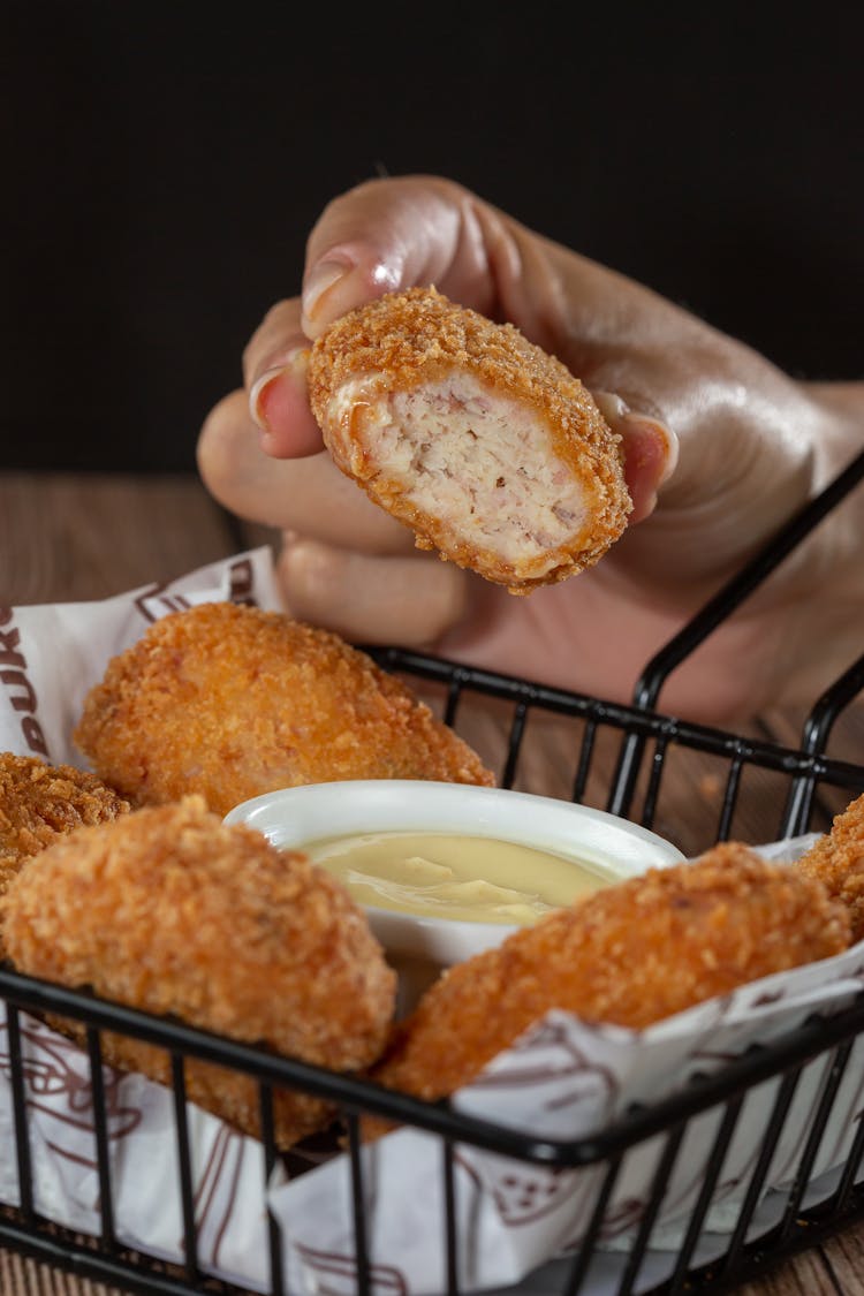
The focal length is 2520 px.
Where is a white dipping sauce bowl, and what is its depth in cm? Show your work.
Location: (461, 818)
Endpoints: (228, 821), (679, 861)
Size in pixels = √((679 - 228)² + (861 - 821)²) = 453 px
Physical size ≈ 7.5 cm
Depth = focal length · physical size / size in pixels = 2520 · 7.5 / 453 = 41.7 cm
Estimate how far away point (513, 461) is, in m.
0.413
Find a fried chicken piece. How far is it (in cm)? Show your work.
Location: (616, 963)
Endpoints: (372, 1068), (823, 889)
Size in pixels = √((823 - 372)² + (1068 - 889)²) = 485 px
Physical size ≈ 6.6 cm
Depth = focal length · physical size / size in pixels = 2520 · 6.6 / 485 = 34.3 cm
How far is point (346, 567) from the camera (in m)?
0.560
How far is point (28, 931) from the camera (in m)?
0.346
